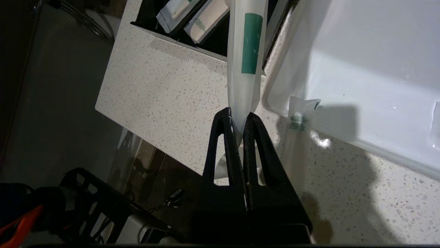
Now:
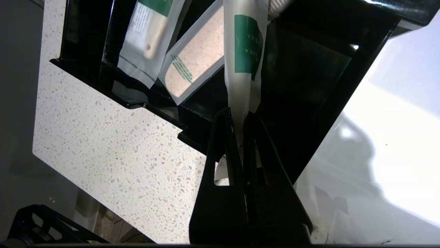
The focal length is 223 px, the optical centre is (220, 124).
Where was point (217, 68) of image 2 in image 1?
[219, 19]
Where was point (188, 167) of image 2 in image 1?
[200, 92]
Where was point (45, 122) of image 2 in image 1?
[109, 82]
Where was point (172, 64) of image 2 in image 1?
[194, 23]
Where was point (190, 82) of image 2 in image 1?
[204, 30]
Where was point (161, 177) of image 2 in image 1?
[182, 103]
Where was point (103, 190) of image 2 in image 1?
[141, 124]
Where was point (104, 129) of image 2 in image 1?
[148, 78]
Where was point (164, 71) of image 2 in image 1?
[190, 28]
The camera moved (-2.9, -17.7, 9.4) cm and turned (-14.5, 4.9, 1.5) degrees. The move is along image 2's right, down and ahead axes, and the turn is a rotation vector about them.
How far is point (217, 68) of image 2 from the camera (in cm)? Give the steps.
Match in image 1: (219, 19)
Lens distortion: small
With the camera's turn undone = (219, 19) rotated by (14.5, -4.9, -1.5) degrees = (194, -62)
Disparity in y = -62 - 68 = -130 px
Pixels from centre = -62 - 124 = -186 px
Depth = (focal length · move down - pixels from centre · move ahead) / disparity = (223 · (-17.7) - (-186) · 9.4) / (-130) = (-3947.1 - (-1748.4)) / (-130) = -2198.7 / (-130) = 16.9 cm
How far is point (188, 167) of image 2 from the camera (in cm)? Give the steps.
Match in image 1: (200, 92)
Lens distortion: small
With the camera's turn undone = (200, 92) rotated by (14.5, -4.9, -1.5) degrees = (177, 31)
Disparity in y = 31 - 167 = -136 px
Pixels from centre = 31 - 124 = -93 px
Depth = (focal length · move down - pixels from centre · move ahead) / disparity = (223 · (-17.7) - (-93) · 9.4) / (-136) = (-3947.1 - (-874.2)) / (-136) = -3072.9 / (-136) = 22.6 cm
